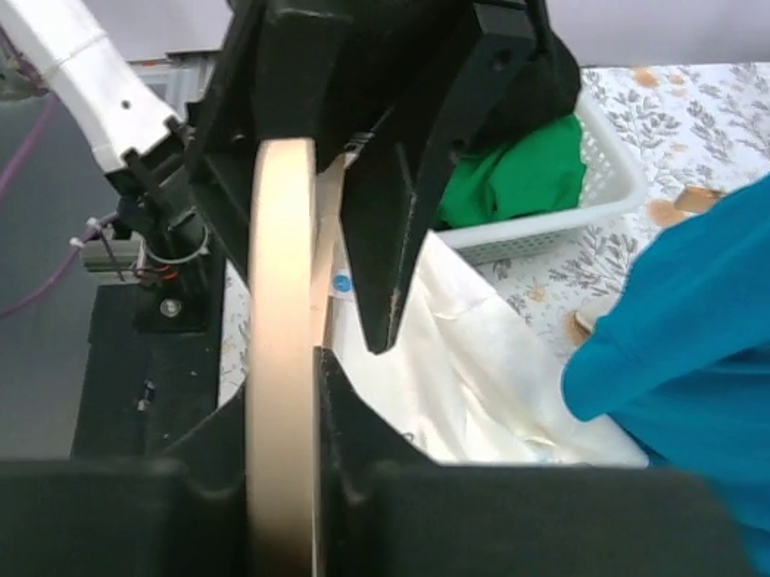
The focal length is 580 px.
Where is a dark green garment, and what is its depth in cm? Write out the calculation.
Pixel: (533, 177)
Edge pixels: (505, 146), (518, 217)
Span in pixels = √((518 − 505)² + (217 − 146)²) = 72 px
Physical span ≈ 6.4 cm
Depth = focal length × physical span / span in pixels = 580 × 6.4 / 72 = 51.6 cm
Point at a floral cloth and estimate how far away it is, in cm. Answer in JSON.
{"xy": [697, 122], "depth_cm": 67.5}
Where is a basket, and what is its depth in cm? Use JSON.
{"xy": [616, 181], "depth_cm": 50.8}
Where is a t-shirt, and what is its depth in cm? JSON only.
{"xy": [677, 362], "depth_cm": 24.0}
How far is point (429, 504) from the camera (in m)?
0.033
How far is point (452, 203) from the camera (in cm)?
49.5
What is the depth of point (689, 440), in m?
0.323
